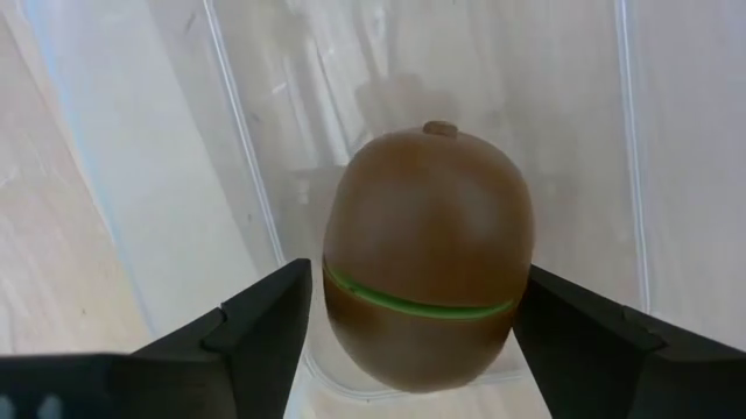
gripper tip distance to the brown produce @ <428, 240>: 29 mm.
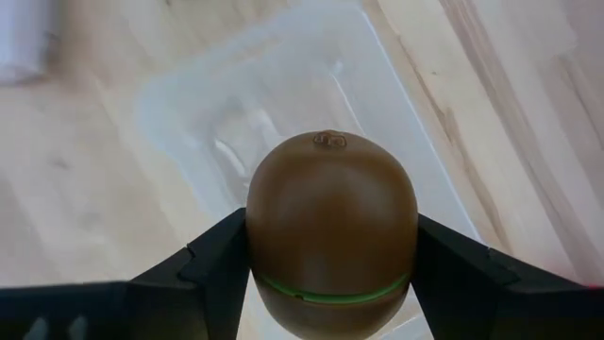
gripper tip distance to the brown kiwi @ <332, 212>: 33 mm.
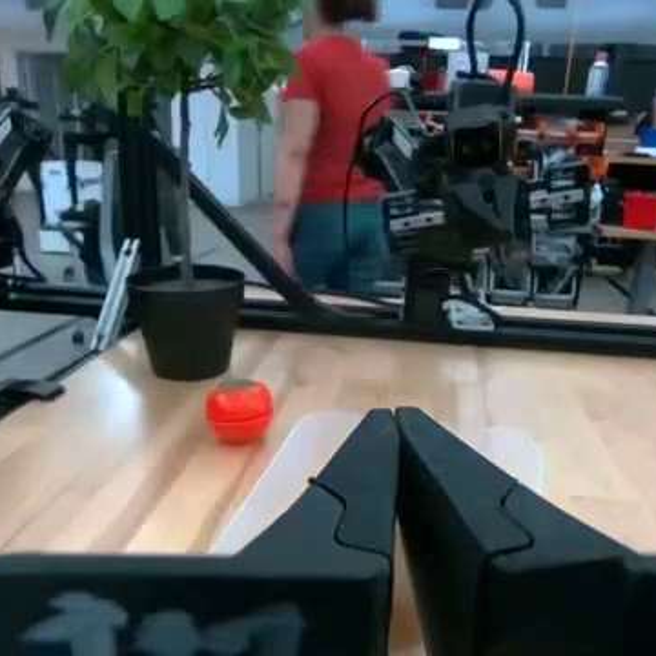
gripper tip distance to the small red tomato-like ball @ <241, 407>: 367 mm.
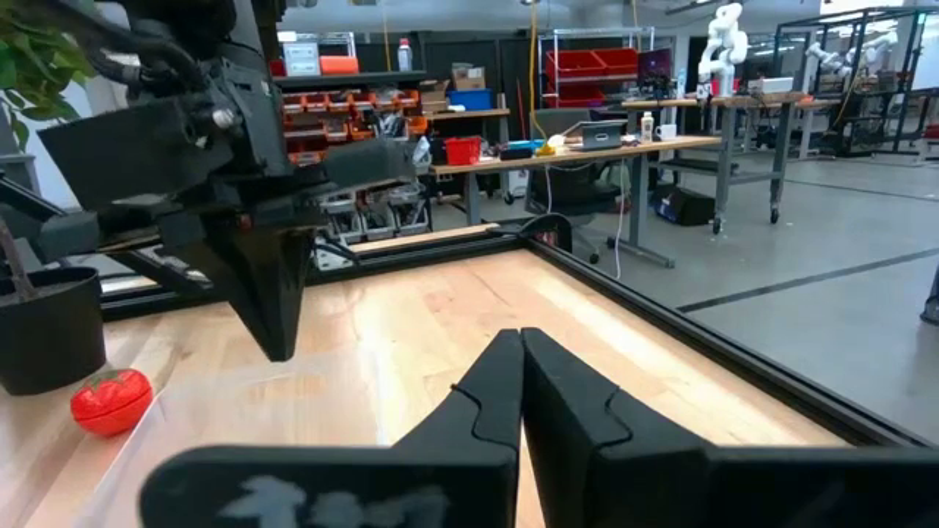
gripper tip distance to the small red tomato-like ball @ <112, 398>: 414 mm.
